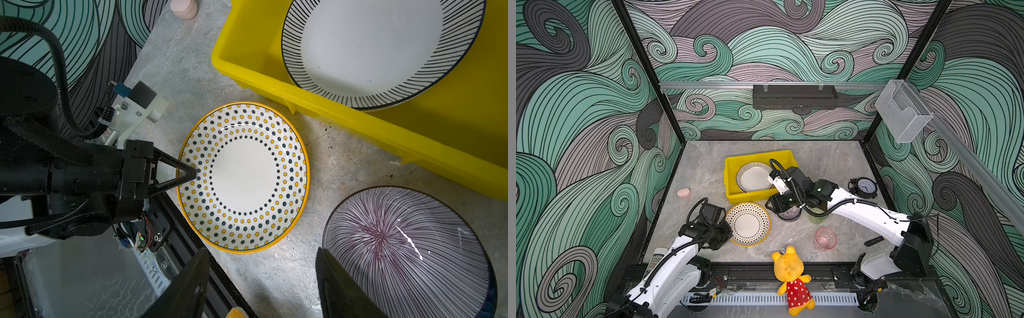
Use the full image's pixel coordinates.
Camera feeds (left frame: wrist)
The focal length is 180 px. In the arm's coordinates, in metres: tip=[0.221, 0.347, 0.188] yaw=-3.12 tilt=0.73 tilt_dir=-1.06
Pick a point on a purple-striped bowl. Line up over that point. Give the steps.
Purple-striped bowl: pixel (406, 253)
Where the gripper would land: (307, 213)
Gap right in the image ≈ 0.101 m
Gap up in the image ≈ -0.025 m
Image right, in the arm's axes = (cos(yaw), sin(yaw)) = (cos(-3.12), sin(-3.12)) = (-1.000, -0.022)
Image up, in the arm's axes = (-sin(yaw), cos(yaw)) = (0.022, -1.000)
Move = gap right × image right + gap up × image up = 0.101 × (-1.000, -0.022) + (-0.025) × (0.022, -1.000) = (-0.102, 0.023) m
Goal = tip + move = (0.221, 0.347) + (-0.102, 0.023) = (0.119, 0.370) m
Length of the move = √((-0.102)² + 0.023²) = 0.105 m
Lined up already (within 0.02 m)? 0.105 ≥ 0.02, so no
